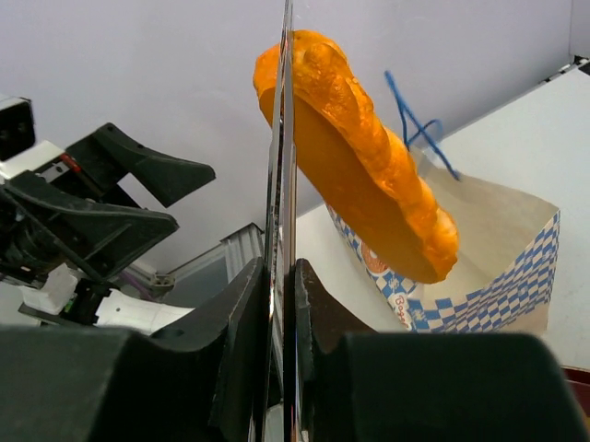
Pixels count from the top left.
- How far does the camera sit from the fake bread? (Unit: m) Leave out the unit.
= 0.219
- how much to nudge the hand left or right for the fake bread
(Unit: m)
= right by 0.045
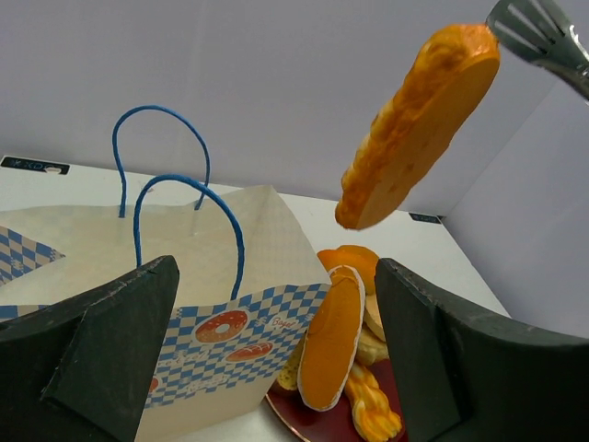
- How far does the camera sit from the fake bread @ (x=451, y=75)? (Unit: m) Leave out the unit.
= 0.269
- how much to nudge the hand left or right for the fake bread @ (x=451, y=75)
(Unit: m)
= right by 0.127
